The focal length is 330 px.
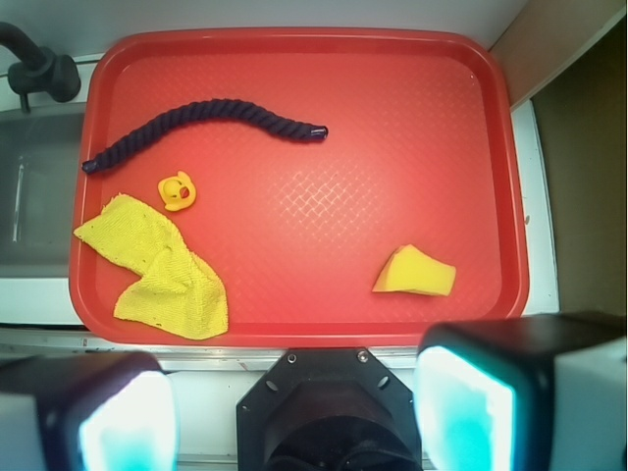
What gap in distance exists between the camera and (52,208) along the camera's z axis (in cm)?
31.1

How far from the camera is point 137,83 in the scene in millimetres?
321

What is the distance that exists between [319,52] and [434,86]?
12.5 cm

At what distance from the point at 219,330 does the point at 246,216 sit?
10.6cm

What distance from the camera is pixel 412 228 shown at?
31.2cm

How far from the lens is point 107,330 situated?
27.8cm

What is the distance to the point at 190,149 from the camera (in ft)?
1.02

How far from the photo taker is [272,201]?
31.0 centimetres

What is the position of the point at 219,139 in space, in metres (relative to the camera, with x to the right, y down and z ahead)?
(-0.077, -0.098, 0.315)

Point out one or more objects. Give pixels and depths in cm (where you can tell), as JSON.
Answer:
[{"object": "crumpled yellow cloth", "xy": [158, 270], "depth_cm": 27.1}, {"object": "red tray", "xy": [392, 59], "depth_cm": 33.3}, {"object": "blue rope", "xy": [200, 119]}, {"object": "yellow sponge", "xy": [414, 271], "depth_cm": 28.6}, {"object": "small yellow duck", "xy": [179, 191], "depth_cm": 29.8}]

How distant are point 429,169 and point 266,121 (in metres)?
0.17

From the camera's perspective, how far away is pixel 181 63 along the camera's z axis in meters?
0.33

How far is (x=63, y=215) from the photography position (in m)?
0.31

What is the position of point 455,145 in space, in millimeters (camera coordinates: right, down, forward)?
(160, -96, 323)

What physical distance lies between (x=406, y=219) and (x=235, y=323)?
0.19 metres
